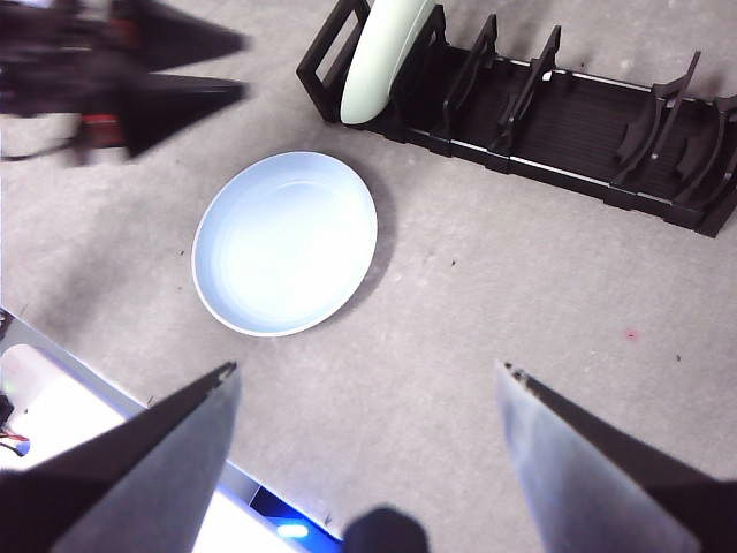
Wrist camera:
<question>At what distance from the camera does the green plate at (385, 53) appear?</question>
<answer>41.9 cm</answer>
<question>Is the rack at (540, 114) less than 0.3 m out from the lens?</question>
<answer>no</answer>
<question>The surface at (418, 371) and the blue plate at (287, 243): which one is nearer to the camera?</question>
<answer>the surface at (418, 371)</answer>
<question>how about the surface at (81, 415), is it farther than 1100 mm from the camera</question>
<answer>no</answer>
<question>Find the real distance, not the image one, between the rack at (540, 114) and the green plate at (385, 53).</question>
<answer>17.3 cm</answer>
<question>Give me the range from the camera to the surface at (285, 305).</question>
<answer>51.7 cm</answer>
